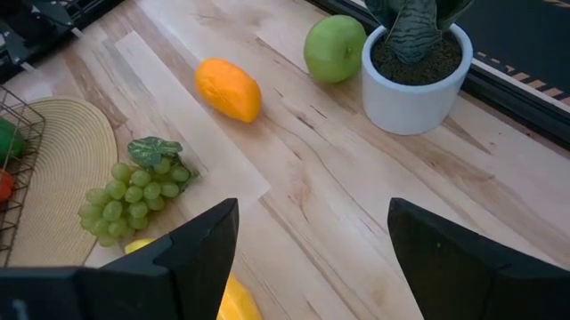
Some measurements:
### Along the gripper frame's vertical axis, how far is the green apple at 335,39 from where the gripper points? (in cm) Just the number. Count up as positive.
7.0

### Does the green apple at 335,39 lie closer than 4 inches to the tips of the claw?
no

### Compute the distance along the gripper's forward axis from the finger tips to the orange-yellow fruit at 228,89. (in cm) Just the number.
24.1

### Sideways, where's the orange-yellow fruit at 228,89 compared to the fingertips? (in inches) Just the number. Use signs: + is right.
-3.1

